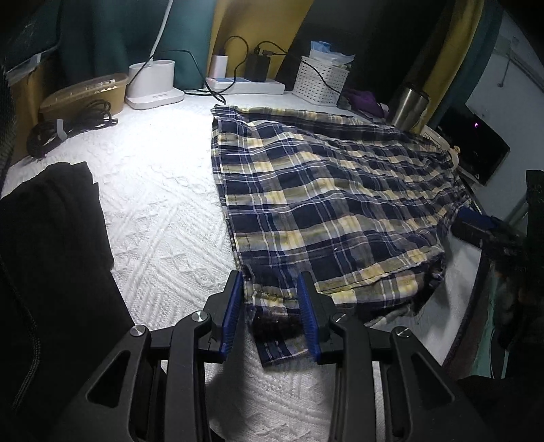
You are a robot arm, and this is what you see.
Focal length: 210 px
[INFO] point (218, 282) distance from lens: 4.9 in
[INFO] range to point (258, 149): 8.3 in
[INFO] relative depth point (214, 171) wrt point (312, 343): 4.4 in
[INFO] straight-line distance point (182, 136) to point (258, 149): 3.9 in
[INFO] depth order point (172, 125) vs point (245, 234) - farther: point (172, 125)
[INFO] range to point (182, 136): 8.7 in
